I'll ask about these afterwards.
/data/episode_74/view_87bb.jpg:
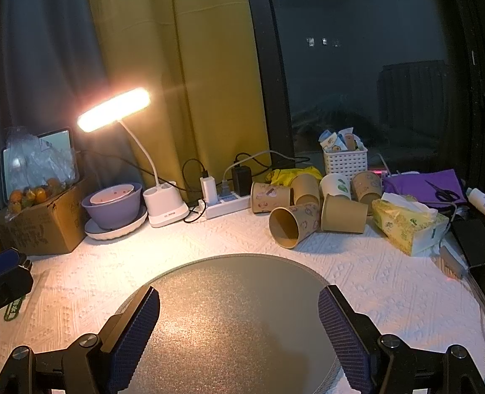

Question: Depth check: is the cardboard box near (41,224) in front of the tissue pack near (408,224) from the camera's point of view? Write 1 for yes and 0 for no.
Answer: 0

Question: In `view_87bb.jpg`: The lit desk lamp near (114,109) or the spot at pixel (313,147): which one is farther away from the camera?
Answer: My answer is the spot at pixel (313,147).

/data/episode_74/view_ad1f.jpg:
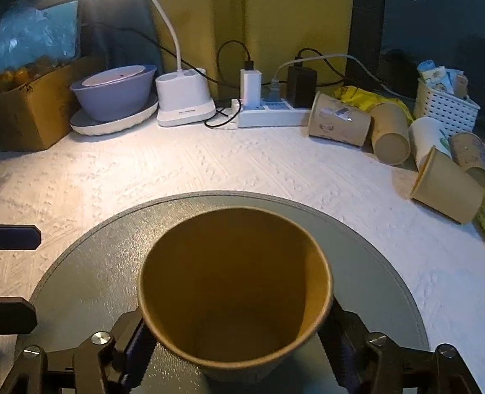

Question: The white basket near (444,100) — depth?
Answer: About 28.9 cm from the camera.

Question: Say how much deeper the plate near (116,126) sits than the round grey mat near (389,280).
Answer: That's about 20.8 cm.

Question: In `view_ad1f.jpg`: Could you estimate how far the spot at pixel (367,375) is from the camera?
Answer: It's 5.8 cm away.

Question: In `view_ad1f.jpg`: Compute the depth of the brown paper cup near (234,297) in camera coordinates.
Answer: Looks like 14.2 cm.

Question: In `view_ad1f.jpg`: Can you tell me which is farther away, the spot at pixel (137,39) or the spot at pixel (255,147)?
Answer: The spot at pixel (137,39) is more distant.

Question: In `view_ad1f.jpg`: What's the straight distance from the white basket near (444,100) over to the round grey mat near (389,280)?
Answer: I'd say 32.1 cm.

